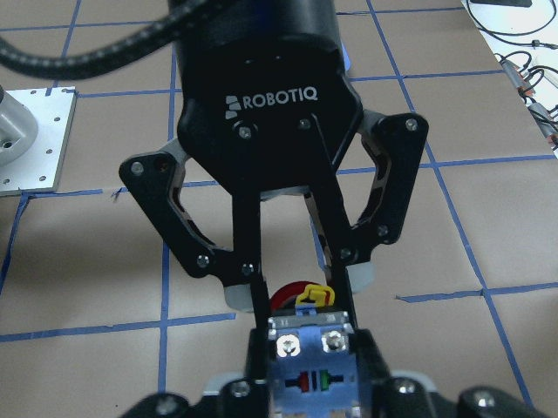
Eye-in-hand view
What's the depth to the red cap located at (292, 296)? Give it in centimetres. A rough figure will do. Approx. 18 centimetres.
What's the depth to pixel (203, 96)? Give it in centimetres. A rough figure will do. Approx. 17 centimetres.
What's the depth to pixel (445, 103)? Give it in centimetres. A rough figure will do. Approx. 82 centimetres.
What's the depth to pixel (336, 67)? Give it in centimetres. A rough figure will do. Approx. 18 centimetres.
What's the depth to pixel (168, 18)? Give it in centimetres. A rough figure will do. Approx. 15 centimetres.
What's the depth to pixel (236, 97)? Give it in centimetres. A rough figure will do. Approx. 17 centimetres.
